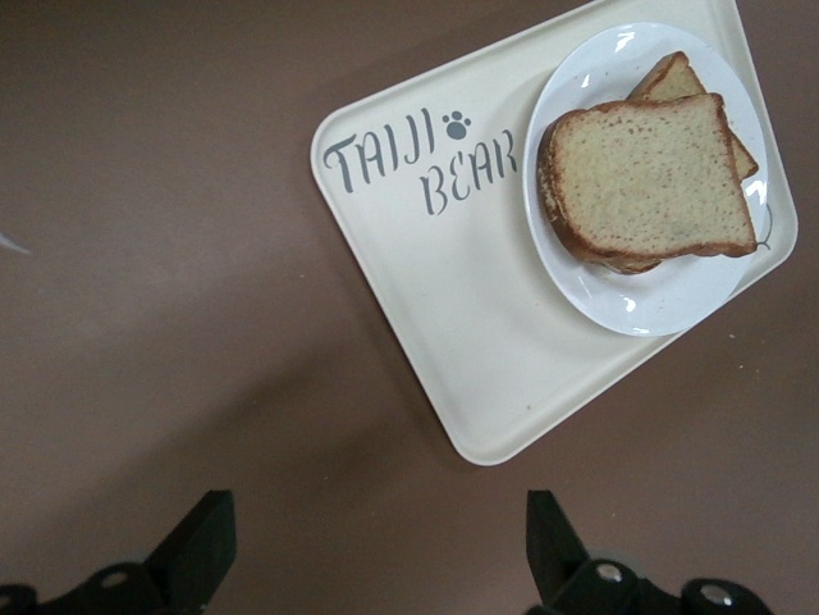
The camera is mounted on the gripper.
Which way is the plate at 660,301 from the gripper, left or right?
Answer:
Right, that's it.
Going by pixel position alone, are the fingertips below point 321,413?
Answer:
Yes.
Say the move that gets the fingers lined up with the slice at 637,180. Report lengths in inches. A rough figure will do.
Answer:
The move is 6 inches to the right and 5 inches up.
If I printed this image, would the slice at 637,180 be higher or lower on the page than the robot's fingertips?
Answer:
The slice at 637,180 is higher in the image.
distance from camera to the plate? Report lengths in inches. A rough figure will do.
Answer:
Estimated at 16 inches.
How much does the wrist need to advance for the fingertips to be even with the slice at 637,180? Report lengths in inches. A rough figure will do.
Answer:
The slice at 637,180: 7 inches.
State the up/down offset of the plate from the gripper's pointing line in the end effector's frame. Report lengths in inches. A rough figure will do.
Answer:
Go 2 inches up.
